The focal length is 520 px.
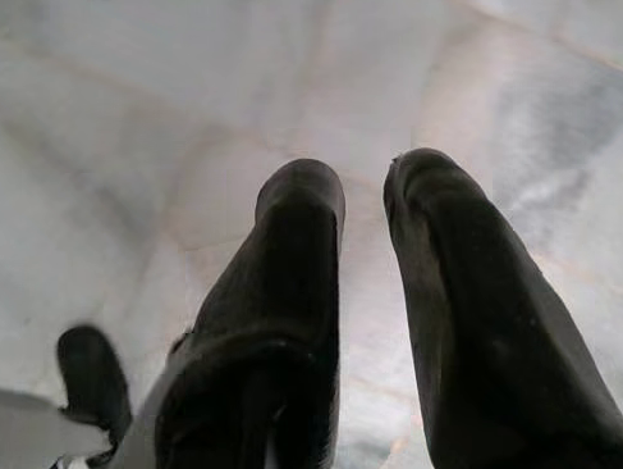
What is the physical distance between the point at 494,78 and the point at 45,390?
70.0 centimetres

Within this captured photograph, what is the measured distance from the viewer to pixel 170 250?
26.28 inches

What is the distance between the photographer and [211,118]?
25.76 inches

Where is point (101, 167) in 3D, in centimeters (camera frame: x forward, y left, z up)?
(66.8, 26.4, 8.5)

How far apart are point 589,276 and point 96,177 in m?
0.646

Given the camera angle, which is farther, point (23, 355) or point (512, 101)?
point (23, 355)

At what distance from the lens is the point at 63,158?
67.0 cm

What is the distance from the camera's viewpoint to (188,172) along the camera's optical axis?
26.03 inches

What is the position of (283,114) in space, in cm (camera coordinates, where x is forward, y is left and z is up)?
(64.9, 3.5, 15.0)

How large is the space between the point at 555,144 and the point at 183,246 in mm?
492

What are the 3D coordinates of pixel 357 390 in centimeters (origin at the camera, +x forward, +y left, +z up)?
(66.0, -6.0, -19.9)

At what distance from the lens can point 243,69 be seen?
648mm

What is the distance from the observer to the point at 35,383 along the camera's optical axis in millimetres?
691

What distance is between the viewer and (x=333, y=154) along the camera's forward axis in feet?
2.133

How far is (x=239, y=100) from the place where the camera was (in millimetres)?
651

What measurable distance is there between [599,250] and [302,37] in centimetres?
46.8

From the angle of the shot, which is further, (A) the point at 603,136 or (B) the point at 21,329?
(B) the point at 21,329

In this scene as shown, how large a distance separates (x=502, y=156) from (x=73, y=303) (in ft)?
1.901

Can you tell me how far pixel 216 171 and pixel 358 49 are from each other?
0.234 metres

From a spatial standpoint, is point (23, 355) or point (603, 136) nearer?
point (603, 136)

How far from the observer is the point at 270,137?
65.2 cm
